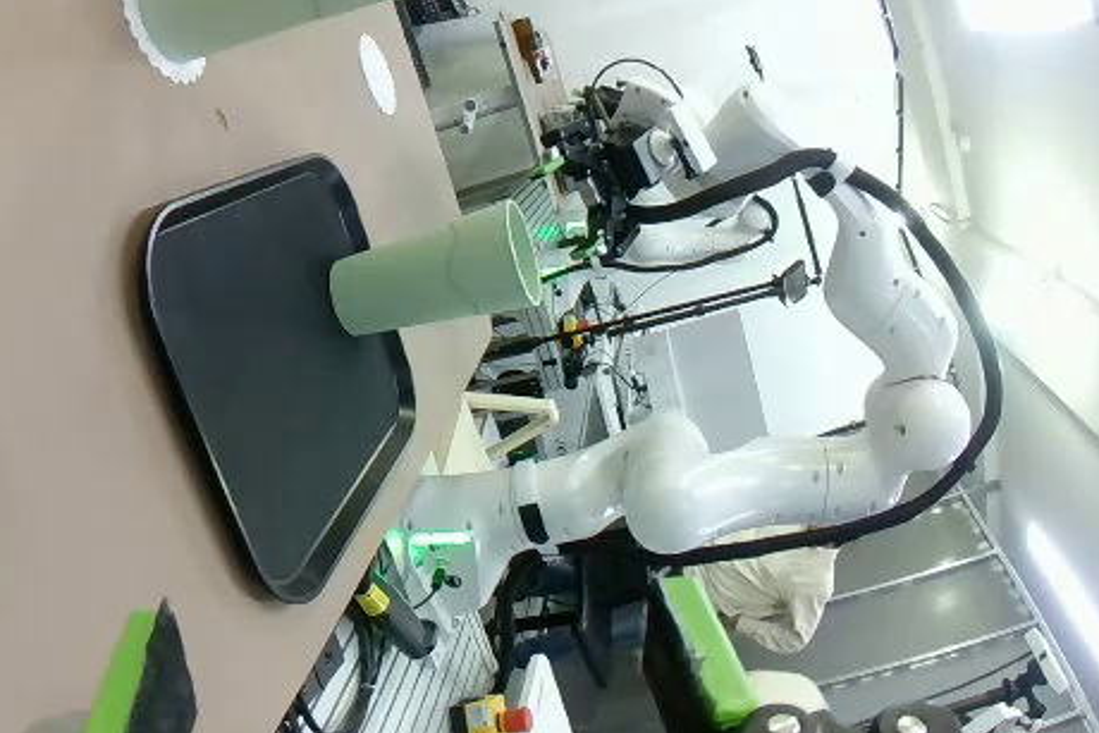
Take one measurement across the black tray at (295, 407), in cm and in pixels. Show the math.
Actual size ≈ 26.4 cm
Edge pixels: (226, 185), (344, 546)
Size in pixels = √((344 - 226)² + (546 - 185)²) = 380 px
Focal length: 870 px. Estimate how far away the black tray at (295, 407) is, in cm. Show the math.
Distance from the camera = focal length · actual size / size in pixels = 870 · 26.4 / 380 = 60.4 cm
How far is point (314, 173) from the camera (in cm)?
71.6
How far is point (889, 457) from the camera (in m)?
0.888
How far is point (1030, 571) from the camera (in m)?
3.158
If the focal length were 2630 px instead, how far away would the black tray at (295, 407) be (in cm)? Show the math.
Distance from the camera = focal length · actual size / size in pixels = 2630 · 26.4 / 380 = 182.7 cm
